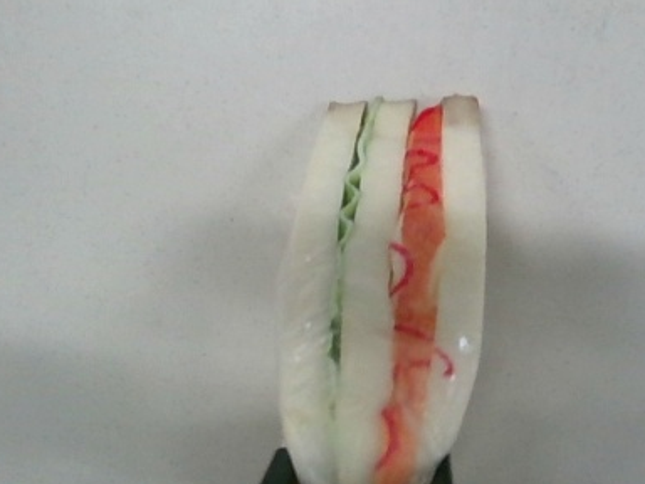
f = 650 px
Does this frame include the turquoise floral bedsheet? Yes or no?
no
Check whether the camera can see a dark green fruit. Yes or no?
no
